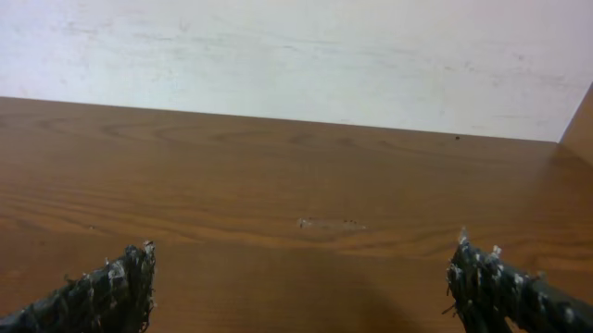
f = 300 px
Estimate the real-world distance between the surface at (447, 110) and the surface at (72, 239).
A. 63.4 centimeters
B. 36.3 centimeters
A. 63.4 centimeters
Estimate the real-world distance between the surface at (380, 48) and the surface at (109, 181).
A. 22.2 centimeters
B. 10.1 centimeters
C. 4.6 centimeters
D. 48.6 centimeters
D. 48.6 centimeters
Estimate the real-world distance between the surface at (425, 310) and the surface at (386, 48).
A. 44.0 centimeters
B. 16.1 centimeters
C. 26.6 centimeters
A. 44.0 centimeters
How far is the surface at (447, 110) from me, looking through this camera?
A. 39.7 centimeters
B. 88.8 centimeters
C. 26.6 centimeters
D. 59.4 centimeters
D. 59.4 centimeters
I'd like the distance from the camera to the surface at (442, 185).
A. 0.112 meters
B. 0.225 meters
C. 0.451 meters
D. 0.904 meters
C. 0.451 meters
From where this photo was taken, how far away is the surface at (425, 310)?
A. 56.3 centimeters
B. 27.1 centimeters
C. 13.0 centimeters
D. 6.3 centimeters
B. 27.1 centimeters
